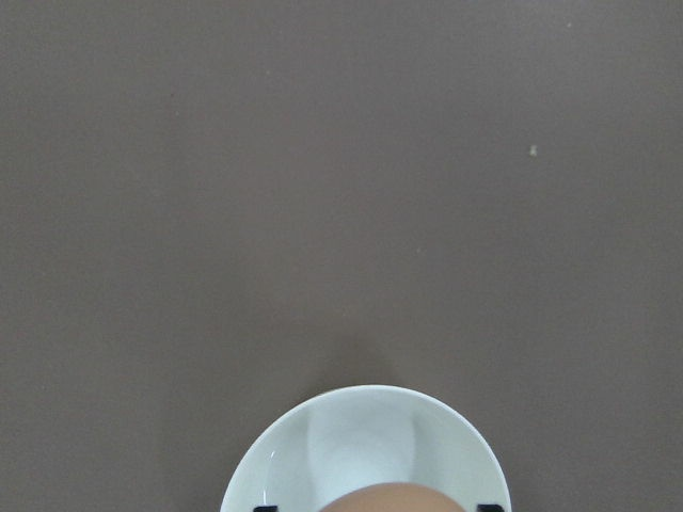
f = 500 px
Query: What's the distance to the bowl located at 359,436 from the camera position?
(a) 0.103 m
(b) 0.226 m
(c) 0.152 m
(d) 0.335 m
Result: b
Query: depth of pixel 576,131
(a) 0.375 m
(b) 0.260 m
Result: b
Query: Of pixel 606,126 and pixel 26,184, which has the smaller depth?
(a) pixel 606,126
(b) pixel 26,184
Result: b
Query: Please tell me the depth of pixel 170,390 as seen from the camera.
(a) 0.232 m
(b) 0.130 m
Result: a
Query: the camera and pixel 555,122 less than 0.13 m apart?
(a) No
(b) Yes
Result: a
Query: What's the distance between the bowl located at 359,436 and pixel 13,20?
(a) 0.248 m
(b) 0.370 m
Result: a
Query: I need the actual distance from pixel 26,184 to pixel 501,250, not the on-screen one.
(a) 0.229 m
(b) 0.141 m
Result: a
